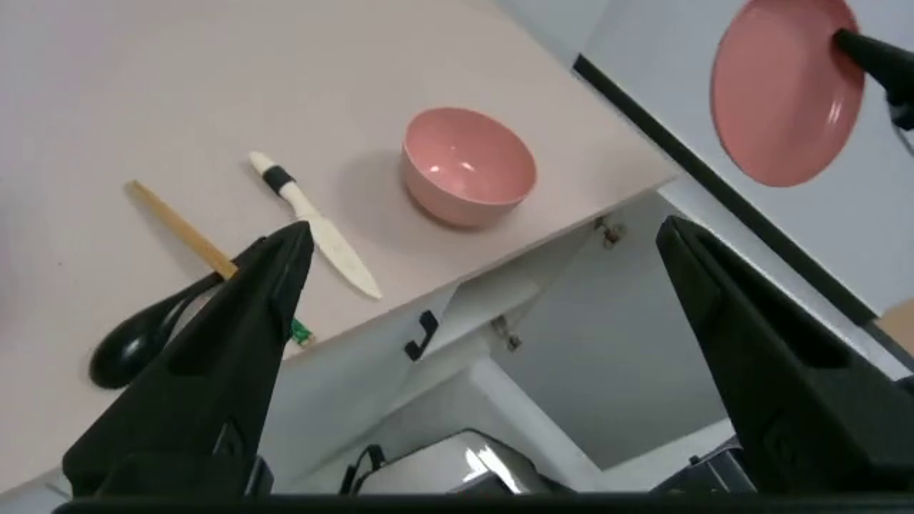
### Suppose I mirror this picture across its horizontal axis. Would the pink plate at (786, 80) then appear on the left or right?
right

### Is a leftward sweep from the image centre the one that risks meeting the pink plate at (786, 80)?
no

